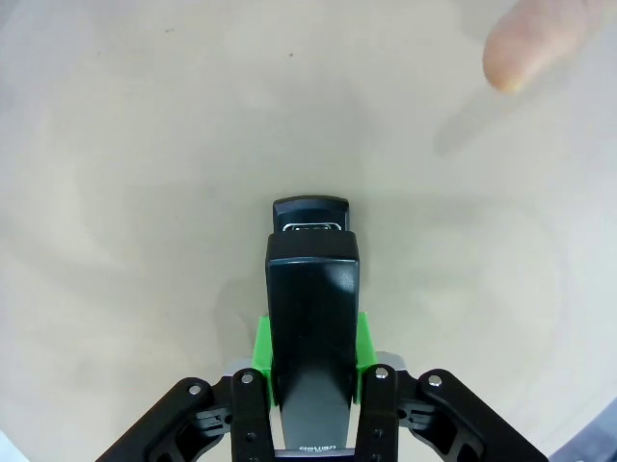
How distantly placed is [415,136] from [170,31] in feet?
0.405

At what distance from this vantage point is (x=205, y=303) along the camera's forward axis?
6.35 inches

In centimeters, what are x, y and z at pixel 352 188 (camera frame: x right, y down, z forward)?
(1.9, -2.2, 15.0)

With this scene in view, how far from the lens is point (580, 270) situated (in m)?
0.159

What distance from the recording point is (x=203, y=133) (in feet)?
0.475

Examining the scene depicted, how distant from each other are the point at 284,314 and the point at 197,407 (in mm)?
41

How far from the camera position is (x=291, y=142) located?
146 mm

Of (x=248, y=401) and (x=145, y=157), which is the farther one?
(x=145, y=157)

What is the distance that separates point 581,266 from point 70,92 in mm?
295

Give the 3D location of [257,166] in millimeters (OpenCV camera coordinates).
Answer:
(-22, -31, 148)

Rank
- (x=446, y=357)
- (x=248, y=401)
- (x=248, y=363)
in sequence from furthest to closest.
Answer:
(x=446, y=357) > (x=248, y=363) > (x=248, y=401)

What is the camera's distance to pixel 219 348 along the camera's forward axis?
0.166 meters

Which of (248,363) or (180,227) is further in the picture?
(180,227)

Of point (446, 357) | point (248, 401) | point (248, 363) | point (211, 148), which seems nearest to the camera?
point (248, 401)

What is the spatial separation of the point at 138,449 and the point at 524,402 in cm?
21.7

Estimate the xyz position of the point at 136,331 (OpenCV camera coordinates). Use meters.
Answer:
(-0.091, 0.049, 0.165)

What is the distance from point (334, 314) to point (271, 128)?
8.4 cm

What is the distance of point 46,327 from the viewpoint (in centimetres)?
16.6

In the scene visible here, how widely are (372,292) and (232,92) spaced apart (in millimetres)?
110

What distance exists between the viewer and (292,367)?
114 mm

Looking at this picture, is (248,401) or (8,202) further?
(8,202)

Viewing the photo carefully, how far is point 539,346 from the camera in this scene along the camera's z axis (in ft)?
0.551

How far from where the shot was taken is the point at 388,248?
156mm
